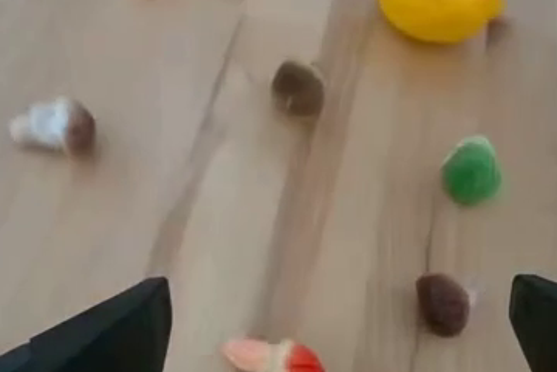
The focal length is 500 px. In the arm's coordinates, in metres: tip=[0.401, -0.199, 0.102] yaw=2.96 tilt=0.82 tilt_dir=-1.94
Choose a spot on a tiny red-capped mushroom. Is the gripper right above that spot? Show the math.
Tiny red-capped mushroom: at (285, 366)
Spot straight below the gripper: (272, 370)
Gap right in the image ≈ 0.004 m
Gap up in the image ≈ 0.001 m
Image right, in the arm's axes = (cos(yaw), sin(yaw)) = (cos(2.96), sin(2.96)) = (-0.984, 0.181)
Image up, in the arm's axes = (-sin(yaw), cos(yaw)) = (-0.181, -0.984)
Move = gap right · image right + gap up · image up = 0.004 · (-0.984, 0.181) + 0.001 · (-0.181, -0.984) = (-0.004, 0.000) m
Goal = tip + move = (0.401, -0.199) + (-0.004, 0.000) = (0.397, -0.199) m
Length of the move = √((-0.004)² + 0.000²) = 0.004 m
Lined up (within 0.02 m)? 0.004 < 0.02, so yes
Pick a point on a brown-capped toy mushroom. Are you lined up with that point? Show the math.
Brown-capped toy mushroom: at (56, 127)
Spot straight below the gripper: (272, 370)
Gap right in the image ≈ -0.096 m
Gap up in the image ≈ 0.096 m
Image right, in the arm's axes = (cos(yaw), sin(yaw)) = (cos(2.96), sin(2.96)) = (-0.984, 0.181)
Image up, in the arm's axes = (-sin(yaw), cos(yaw)) = (-0.181, -0.984)
Move = gap right · image right + gap up · image up = -0.096 · (-0.984, 0.181) + 0.096 · (-0.181, -0.984) = (0.077, -0.112) m
Goal = tip + move = (0.401, -0.199) + (0.077, -0.112) = (0.478, -0.311) m
Length of the move = √(0.077² + (-0.112)²) = 0.136 m
Lined up (within 0.02 m)? 0.136 ≥ 0.02, so no
